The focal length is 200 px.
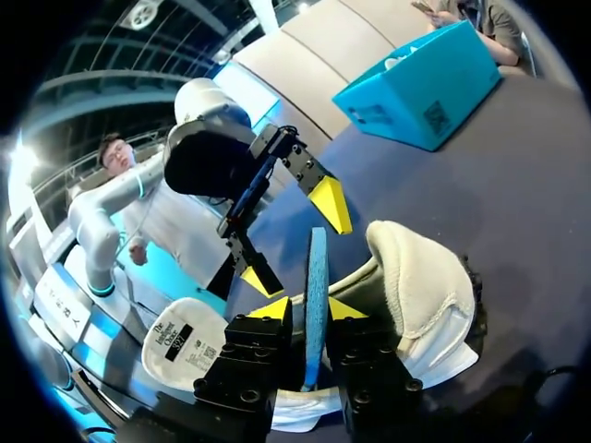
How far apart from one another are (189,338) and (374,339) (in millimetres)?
133

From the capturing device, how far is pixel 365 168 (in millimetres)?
386

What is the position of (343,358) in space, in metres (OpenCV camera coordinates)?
(0.014, 0.052, 0.063)

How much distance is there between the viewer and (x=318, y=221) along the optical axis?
40.5 cm

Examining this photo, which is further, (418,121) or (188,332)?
(418,121)

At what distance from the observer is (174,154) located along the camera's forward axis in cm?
12.4

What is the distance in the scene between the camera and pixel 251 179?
0.18m

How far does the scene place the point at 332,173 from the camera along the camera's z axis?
1.689 feet

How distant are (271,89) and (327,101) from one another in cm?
56.4

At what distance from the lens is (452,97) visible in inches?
7.33

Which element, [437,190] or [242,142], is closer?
[242,142]

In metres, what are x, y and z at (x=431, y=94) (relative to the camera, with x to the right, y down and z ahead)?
(0.176, -0.190, 0.188)

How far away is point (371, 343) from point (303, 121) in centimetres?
191.2

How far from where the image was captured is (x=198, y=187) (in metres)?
0.16

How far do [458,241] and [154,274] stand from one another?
2.72 m

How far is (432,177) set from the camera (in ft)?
0.71

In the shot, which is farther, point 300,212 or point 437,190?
point 300,212

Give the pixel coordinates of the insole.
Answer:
(316, 268)
